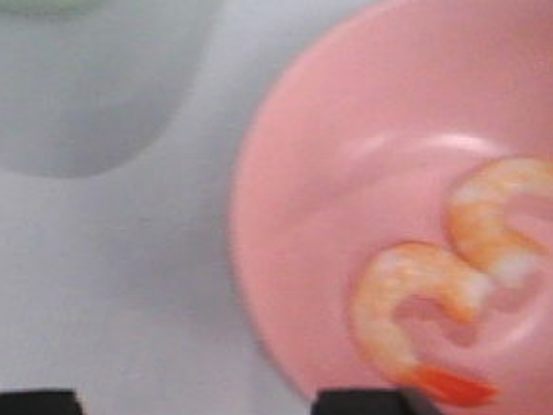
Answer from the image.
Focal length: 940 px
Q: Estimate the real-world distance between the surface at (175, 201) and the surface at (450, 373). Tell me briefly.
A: 4 inches
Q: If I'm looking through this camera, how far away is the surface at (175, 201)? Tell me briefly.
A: The depth is 13 inches.
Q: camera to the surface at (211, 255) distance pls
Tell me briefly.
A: Looks like 13 inches.
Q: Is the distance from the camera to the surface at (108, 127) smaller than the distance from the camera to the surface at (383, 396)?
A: no
